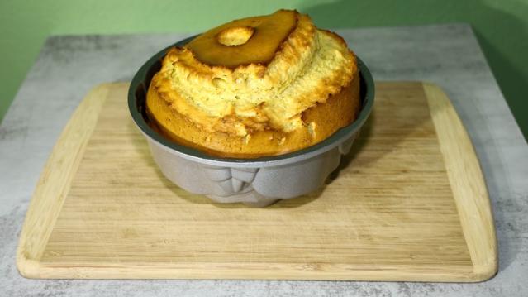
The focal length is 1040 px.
### Length of the wooden cutting board @ (291, 238) (longest side), in mm? Just the number.
470

### I want to know how far the bundt pan @ (245, 170) is from the wooden cutting board @ (291, 238). I need it in mm. Just the number.
90

### Can you tell how far the bundt pan @ (245, 170) is from the camera, in mm? Just the number.
997

